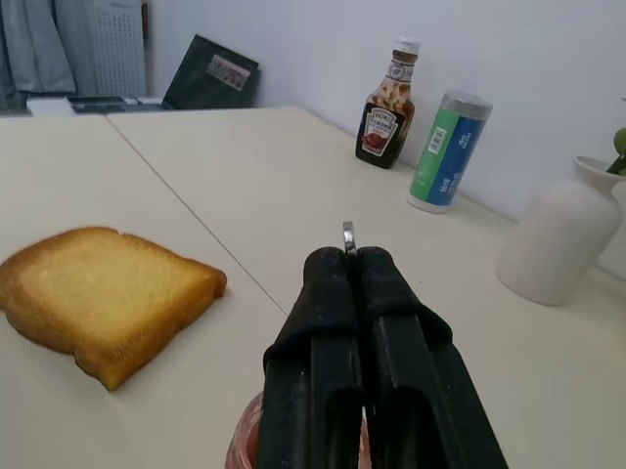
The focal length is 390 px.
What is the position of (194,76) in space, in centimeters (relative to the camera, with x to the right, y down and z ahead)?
(-30.3, -42.6, 102.8)

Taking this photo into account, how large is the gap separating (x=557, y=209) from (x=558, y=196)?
1.2cm

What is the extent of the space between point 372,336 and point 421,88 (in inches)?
24.29

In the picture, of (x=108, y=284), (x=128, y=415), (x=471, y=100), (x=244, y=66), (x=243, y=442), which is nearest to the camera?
(x=243, y=442)

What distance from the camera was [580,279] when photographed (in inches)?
15.00

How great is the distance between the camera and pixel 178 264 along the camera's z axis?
0.986 feet

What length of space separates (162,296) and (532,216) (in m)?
0.340

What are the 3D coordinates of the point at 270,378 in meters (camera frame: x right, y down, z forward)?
(-0.006, 0.024, 0.064)

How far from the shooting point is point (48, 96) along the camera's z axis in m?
1.145

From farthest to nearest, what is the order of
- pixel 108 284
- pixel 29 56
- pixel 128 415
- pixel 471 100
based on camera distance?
1. pixel 29 56
2. pixel 471 100
3. pixel 108 284
4. pixel 128 415

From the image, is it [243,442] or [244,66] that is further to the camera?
[244,66]

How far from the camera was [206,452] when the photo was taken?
20.7cm

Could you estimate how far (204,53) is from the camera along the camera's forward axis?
101.3cm

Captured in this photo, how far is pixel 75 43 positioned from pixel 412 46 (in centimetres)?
110.9

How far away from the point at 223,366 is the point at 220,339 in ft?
0.076

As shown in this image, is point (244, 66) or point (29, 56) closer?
point (244, 66)

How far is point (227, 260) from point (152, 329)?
0.112m

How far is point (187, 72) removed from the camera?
104.9 cm

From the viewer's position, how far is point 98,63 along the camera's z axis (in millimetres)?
1245

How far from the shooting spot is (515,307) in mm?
375

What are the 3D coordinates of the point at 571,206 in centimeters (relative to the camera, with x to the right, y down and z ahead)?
(23.7, -2.7, 34.5)

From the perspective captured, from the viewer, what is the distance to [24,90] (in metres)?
1.104

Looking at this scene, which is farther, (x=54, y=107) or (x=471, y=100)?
(x=54, y=107)
